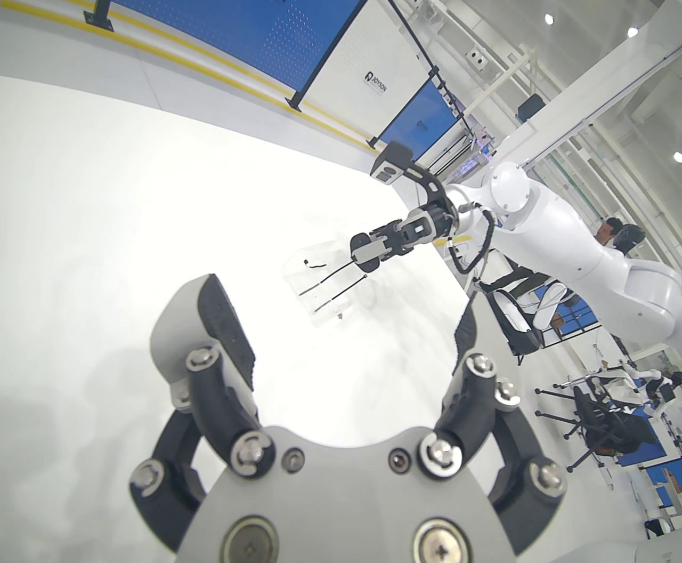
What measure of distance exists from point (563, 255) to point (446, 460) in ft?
1.328

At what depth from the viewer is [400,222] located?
13.73 inches

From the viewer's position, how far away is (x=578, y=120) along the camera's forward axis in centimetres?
314.6

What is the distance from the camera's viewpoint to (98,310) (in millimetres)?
179

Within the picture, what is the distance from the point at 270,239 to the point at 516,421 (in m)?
0.326

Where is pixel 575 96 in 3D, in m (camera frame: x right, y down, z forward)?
(3.053, -2.469, 3.080)

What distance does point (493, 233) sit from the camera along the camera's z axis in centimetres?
36.2

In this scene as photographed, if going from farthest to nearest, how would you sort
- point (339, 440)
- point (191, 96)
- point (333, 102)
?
point (333, 102), point (191, 96), point (339, 440)

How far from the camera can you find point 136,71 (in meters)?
1.176

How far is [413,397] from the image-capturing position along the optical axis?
367mm

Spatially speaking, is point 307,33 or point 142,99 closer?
point 142,99

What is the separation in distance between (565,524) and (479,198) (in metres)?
2.507

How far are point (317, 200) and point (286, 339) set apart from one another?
0.989ft

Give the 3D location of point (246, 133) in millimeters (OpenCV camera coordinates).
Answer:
(-622, -921, 1553)

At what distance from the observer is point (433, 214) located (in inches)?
13.89

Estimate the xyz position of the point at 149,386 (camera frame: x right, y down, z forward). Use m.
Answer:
(-0.143, 0.076, 0.177)

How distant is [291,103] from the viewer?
2193 millimetres

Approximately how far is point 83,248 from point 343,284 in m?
0.296

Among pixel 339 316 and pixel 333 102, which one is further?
pixel 333 102

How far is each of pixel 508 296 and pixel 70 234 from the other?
2907mm

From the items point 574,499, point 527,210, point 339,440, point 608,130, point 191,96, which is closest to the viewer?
point 339,440

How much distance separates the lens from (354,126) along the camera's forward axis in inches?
114.24

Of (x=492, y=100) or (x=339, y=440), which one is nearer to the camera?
(x=339, y=440)
